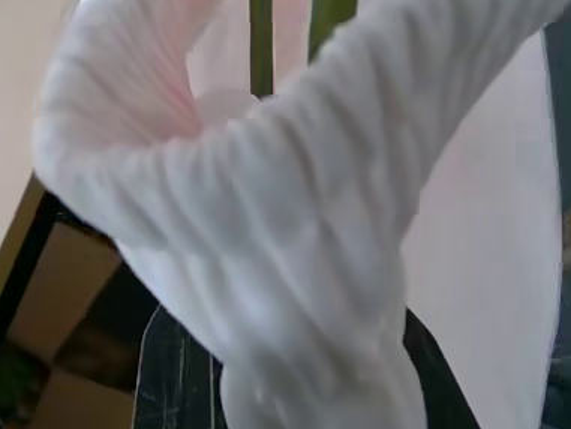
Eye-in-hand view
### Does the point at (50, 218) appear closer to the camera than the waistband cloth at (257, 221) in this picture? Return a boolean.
False

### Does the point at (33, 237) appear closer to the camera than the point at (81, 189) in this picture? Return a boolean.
False

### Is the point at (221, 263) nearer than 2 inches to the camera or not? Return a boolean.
False

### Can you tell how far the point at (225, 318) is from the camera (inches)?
3.0

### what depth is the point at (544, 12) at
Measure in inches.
3.0

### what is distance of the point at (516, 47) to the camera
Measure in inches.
3.2

